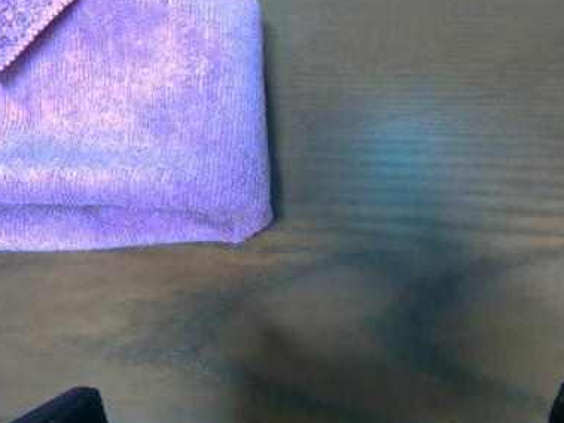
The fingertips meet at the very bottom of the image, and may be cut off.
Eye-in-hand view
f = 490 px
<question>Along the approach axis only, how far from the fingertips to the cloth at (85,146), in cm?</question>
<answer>~12.6 centimeters.</answer>
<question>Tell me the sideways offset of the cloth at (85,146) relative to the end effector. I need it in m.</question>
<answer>0.098 meters left.</answer>
